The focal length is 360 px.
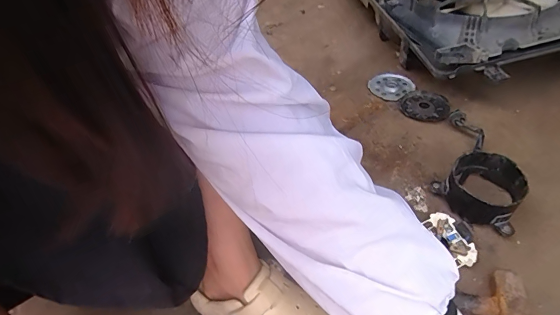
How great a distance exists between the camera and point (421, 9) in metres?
0.895

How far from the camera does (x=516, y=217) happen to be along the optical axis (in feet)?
1.943

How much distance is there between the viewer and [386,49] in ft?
3.734

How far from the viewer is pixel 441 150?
0.713m

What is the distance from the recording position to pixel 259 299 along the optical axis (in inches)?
17.17

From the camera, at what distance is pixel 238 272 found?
444 millimetres

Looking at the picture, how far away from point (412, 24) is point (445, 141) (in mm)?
349

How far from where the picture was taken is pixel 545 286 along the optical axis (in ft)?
1.678

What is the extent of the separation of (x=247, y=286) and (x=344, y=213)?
10.87 inches

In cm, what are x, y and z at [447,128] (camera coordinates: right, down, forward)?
(34.8, -6.0, 74.7)

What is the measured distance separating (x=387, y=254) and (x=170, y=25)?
6.89 inches

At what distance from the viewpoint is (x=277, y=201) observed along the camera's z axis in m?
0.210

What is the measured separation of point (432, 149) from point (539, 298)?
31.1 centimetres

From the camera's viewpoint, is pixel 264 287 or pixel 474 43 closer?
pixel 264 287

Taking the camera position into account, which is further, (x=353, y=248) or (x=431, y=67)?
(x=431, y=67)

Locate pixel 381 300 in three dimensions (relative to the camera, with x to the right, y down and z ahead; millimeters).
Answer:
(61, 86, 216)

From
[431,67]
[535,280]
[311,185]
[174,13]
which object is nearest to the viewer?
[174,13]

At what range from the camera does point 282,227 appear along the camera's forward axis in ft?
0.749

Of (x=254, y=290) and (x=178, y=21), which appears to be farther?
(x=254, y=290)

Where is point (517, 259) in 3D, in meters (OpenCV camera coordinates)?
(0.357, 0.153, 0.541)

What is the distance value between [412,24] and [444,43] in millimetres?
134

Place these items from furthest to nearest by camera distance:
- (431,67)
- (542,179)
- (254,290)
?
(431,67)
(542,179)
(254,290)

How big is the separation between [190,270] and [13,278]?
158 mm
